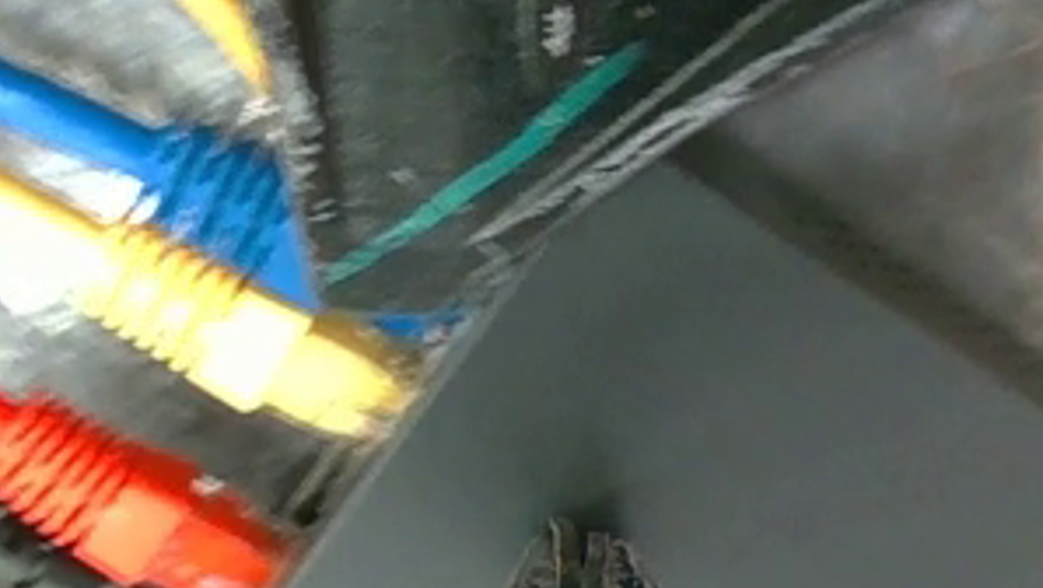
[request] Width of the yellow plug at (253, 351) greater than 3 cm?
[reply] no
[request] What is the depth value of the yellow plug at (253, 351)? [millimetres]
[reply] Looks like 141 mm.
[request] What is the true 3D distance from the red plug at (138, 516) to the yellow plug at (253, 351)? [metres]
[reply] Roughly 0.027 m.
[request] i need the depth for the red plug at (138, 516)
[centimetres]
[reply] 15.3 cm from the camera.
